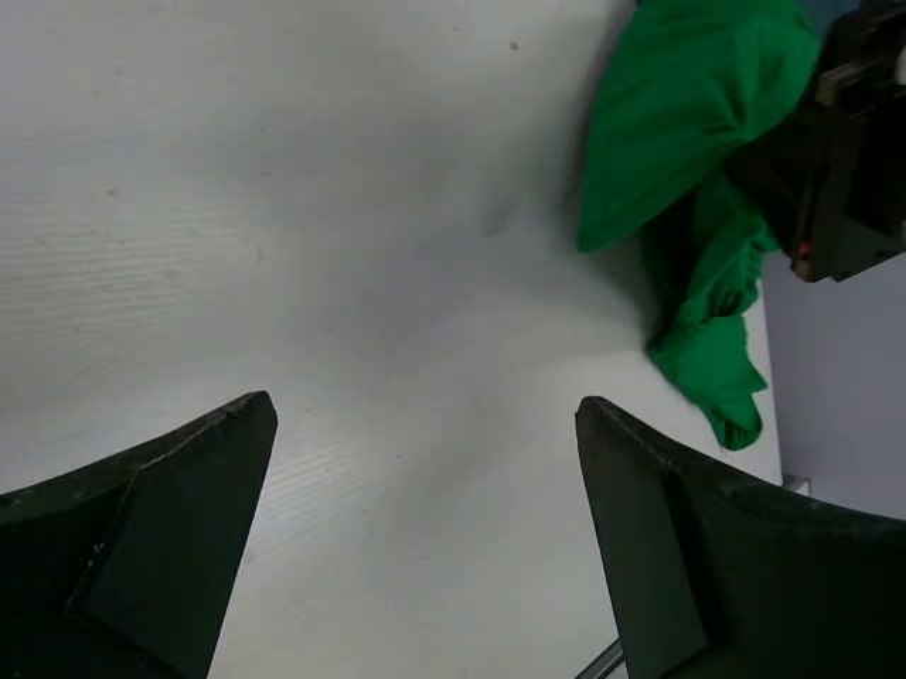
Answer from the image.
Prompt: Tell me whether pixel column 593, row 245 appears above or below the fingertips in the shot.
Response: above

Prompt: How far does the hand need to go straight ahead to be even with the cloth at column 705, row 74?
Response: 249 mm

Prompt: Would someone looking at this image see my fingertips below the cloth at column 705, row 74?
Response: yes

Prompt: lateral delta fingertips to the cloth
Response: right: 159 mm

